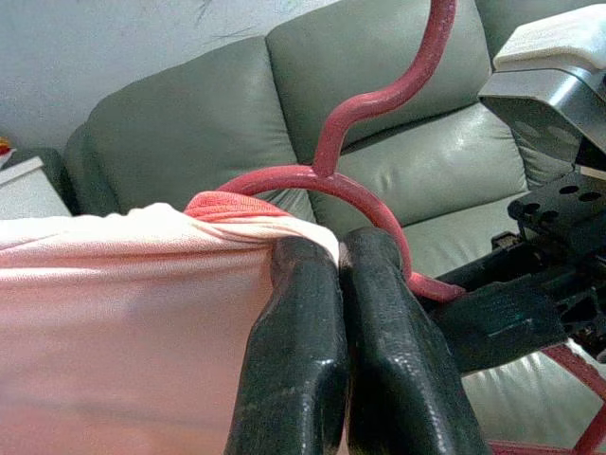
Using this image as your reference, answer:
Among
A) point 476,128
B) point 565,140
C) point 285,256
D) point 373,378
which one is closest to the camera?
point 373,378

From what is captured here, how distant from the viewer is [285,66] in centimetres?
93.7

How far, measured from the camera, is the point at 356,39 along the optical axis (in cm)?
90.2

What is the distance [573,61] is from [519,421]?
565 mm

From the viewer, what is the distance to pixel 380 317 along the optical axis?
6.3 centimetres

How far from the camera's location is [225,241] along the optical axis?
0.095 meters

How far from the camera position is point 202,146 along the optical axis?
907 mm

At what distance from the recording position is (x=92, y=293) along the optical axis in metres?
0.106

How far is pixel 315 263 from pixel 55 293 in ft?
0.258

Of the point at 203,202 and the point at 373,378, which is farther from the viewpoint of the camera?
the point at 203,202

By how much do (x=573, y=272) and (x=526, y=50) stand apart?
0.253 feet

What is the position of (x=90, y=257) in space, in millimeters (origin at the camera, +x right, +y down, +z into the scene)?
(-56, 8, 99)

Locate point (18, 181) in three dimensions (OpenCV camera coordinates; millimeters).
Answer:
(-672, -103, 889)

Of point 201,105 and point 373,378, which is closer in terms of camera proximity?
point 373,378

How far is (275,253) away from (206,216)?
22mm

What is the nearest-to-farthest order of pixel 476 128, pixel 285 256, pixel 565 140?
pixel 285 256 < pixel 565 140 < pixel 476 128

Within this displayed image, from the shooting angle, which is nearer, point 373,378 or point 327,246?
point 373,378

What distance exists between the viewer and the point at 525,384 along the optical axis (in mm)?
515

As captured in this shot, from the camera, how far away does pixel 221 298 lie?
0.104 m

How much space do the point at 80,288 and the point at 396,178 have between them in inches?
34.30

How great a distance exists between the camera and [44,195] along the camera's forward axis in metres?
0.933

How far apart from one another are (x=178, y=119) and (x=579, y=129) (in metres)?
0.914

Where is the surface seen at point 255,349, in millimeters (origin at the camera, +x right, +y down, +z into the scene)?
(-8, 20, 61)
